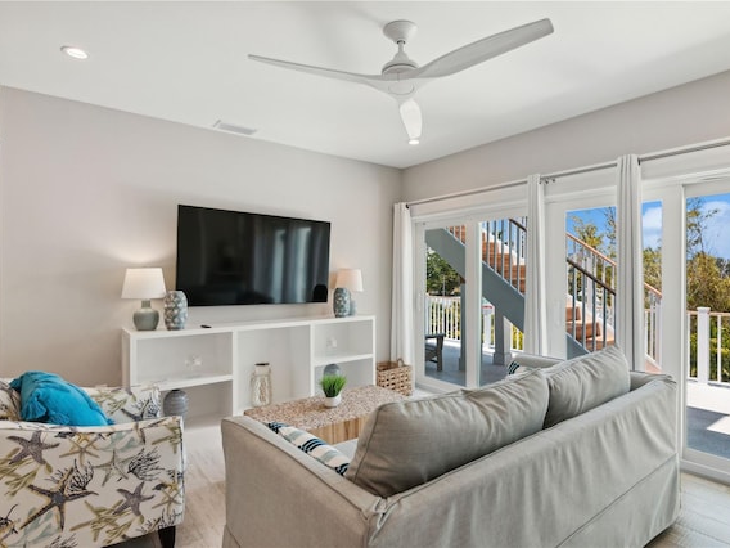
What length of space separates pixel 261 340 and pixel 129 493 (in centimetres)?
227

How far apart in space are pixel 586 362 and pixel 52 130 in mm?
3753

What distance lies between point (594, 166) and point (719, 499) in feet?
7.40

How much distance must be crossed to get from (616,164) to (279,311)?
3.12 meters

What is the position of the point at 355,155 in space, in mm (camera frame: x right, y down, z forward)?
(-97, -1256, 4454)

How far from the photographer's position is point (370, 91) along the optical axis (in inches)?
114

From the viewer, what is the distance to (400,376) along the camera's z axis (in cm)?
458

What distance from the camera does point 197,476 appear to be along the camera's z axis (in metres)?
2.66

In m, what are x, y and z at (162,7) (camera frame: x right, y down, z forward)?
(-0.96, -1.27, 2.03)

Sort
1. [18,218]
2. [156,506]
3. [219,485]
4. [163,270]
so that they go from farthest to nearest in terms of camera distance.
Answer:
[163,270], [18,218], [219,485], [156,506]

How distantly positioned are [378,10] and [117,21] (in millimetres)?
1305

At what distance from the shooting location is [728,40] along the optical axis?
7.26 feet

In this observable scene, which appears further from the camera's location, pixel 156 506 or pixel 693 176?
pixel 693 176

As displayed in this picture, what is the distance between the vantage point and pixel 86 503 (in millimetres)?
1724

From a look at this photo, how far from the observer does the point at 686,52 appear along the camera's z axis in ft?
7.66

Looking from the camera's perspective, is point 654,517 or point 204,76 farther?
point 204,76

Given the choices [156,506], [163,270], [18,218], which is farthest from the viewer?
[163,270]

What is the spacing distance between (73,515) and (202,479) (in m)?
0.98

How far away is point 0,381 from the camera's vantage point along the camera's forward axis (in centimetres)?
204

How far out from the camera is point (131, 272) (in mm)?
3169

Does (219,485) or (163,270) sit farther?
(163,270)

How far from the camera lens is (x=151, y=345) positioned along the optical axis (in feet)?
11.5

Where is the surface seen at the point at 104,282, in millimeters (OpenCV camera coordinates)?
(-2002, 63, 3315)
